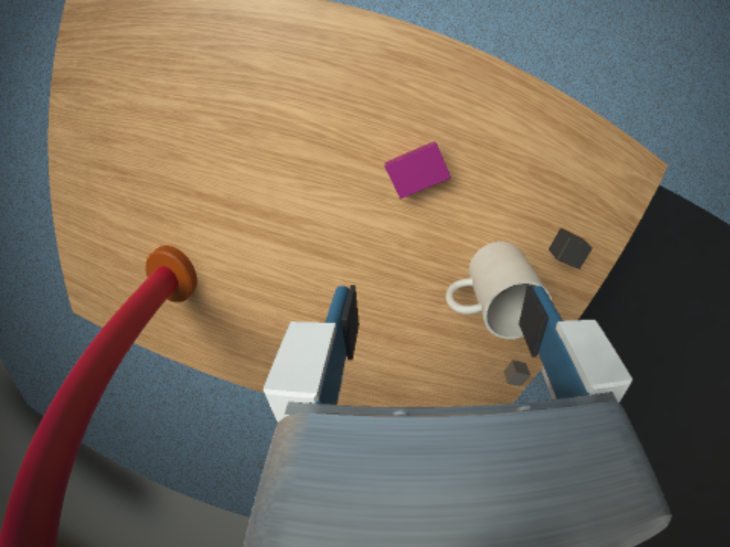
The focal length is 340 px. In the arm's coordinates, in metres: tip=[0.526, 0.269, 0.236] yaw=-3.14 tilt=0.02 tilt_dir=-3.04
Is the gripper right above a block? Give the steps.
Block: at (418, 169)
Where the gripper would land: (417, 175)
Error right in the picture ≈ 0.000 m
Error up in the picture ≈ 0.007 m
Picture right, in the arm's axes = (cos(yaw), sin(yaw)) = (cos(-3.14), sin(-3.14)) = (-1.000, -0.002)
Picture up, in the arm's axes = (-sin(yaw), cos(yaw)) = (0.002, -1.000)
Move = error right × picture right + error up × picture up = 0.000 × (-1.000, -0.002) + 0.007 × (0.002, -1.000) = (0.000, -0.007) m
Target = tip + move = (0.526, 0.269) + (0.000, -0.007) = (0.526, 0.262) m
Distance to move = √(0.000² + (-0.007)²) = 0.007 m
Lined up (within 0.02 m)? 0.007 < 0.02, so yes
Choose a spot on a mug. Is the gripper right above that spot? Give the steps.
Mug: at (491, 279)
Where the gripper would land: (417, 175)
Error right in the picture ≈ 0.080 m
Error up in the picture ≈ -0.100 m
Picture right, in the arm's axes = (cos(yaw), sin(yaw)) = (cos(-3.14), sin(-3.14)) = (-1.000, -0.002)
Picture up, in the arm's axes = (-sin(yaw), cos(yaw)) = (0.002, -1.000)
Move = error right × picture right + error up × picture up = 0.080 × (-1.000, -0.002) + (-0.100) × (0.002, -1.000) = (-0.080, 0.100) m
Target = tip + move = (0.526, 0.269) + (-0.080, 0.100) = (0.446, 0.369) m
Distance to move = √((-0.080)² + 0.100²) = 0.128 m
Lined up (within 0.02 m)? 0.128 ≥ 0.02, so no
